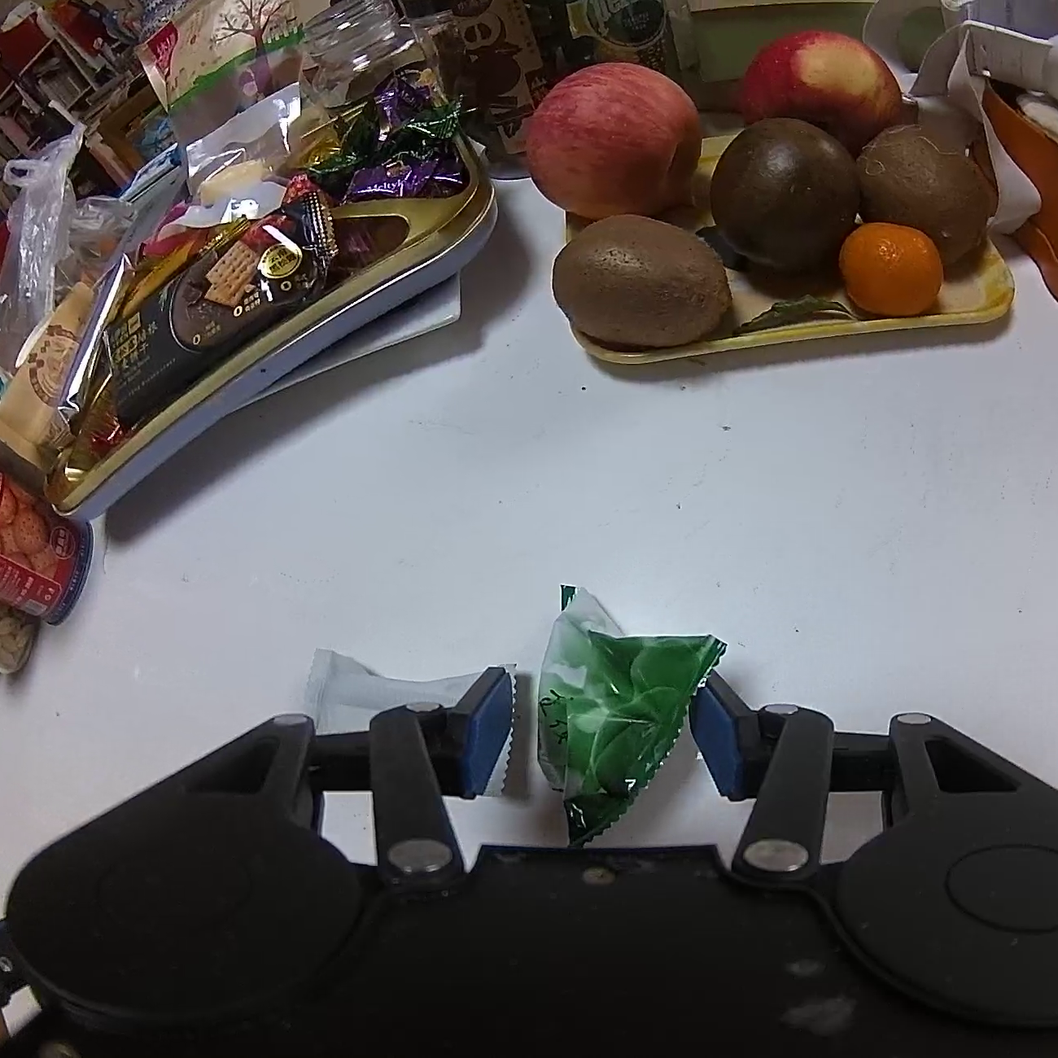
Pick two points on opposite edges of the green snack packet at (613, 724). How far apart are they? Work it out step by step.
Real span ≈ 3.4 cm
Endpoints: (539, 685), (668, 754)
Apparent span = sqrt((668 - 539)^2 + (754 - 685)^2) = 146 px
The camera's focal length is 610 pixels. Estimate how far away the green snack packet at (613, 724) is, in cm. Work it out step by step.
Distance = focal length * real span / apparent span = 610 * 3.4 / 146 = 14.2 cm
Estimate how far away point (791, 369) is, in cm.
21.6
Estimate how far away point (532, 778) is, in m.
0.18
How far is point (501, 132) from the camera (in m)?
0.28
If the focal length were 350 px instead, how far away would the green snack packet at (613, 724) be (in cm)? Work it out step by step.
Distance = focal length * real span / apparent span = 350 * 3.4 / 146 = 8.2 cm
